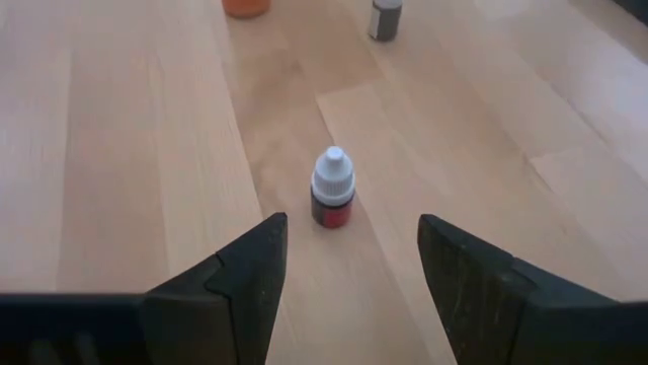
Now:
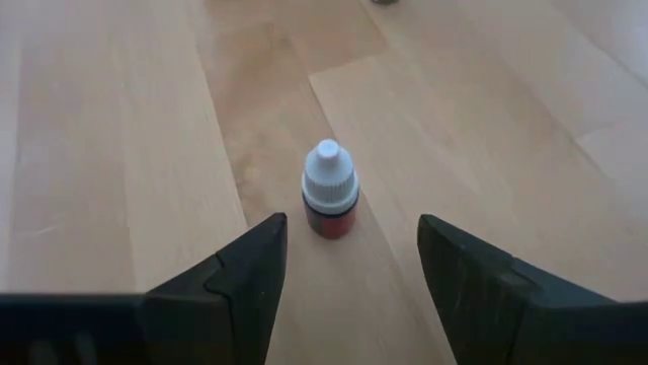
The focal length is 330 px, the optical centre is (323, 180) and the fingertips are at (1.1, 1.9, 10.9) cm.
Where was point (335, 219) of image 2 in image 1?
[335, 210]
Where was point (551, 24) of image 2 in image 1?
[515, 67]
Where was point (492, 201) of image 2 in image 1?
[460, 203]
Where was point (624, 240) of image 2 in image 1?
[561, 240]
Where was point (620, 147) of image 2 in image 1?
[564, 168]
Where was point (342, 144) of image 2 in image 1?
[345, 151]
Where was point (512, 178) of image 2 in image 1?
[477, 187]
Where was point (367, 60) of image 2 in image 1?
[364, 86]
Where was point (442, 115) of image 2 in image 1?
[424, 134]
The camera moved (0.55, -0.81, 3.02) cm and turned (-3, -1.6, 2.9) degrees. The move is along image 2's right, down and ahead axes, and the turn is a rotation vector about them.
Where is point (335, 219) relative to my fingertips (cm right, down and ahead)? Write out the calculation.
In image 1: (335, 210)
Lens distortion: small
With the camera's turn undone = (335, 210) rotated by (3, 1.6, -2.9) degrees = (345, 192)
Shift in y = 192 - 219 = -27 px
Pixels from centre = 192 - 180 = 12 px
Depth = (focal length × move down - pixels from centre × move ahead) / shift = (330 × (-0.81) - 12 × 3.02) / (-27) = (-267.3 - 36.24) / (-27) = -303.54 / (-27) = 11.2 cm
Right of the camera = (x - centre x) × depth / focal length = (335 - 323) × 11.2 / 330 = 0.4 cm
Down from the camera = (y - centre y) × depth / focal length = (219 - 180) × 11.2 / 330 = 1.3 cm
From the fingertips = (right, down, depth) - fingertips = (0.4, 1.3, 11.2) - (1.1, 1.9, 10.9) = (-0.7, -0.6, 0.3) cm
If I closed now, would that point be between the fingertips? yes
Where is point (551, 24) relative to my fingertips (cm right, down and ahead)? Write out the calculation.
In image 1: (515, 67)
Lens distortion: small
With the camera's turn undone = (515, 67) rotated by (3, 1.6, -2.9) degrees = (525, 35)
Shift in x = 525 - 551 = -26 px
Pixels from centre = 525 - 323 = 202 px
Depth = (focal length × move right - pixels from centre × move ahead) / shift = (330 × 0.55 - 202 × 3.02) / (-26) = (181.5 - 610.04) / (-26) = -428.54 / (-26) = 16.5 cm
Right of the camera ≈ 11.6 cm
Down from the camera ≈ -7.9 cm
From the fingertips = (right, down, depth) - fingertips = (11.6, -7.9, 16.5) - (1.1, 1.9, 10.9) = (10.5, -9.8, 5.6) cm
If I closed now, would that point be between the fingertips? no
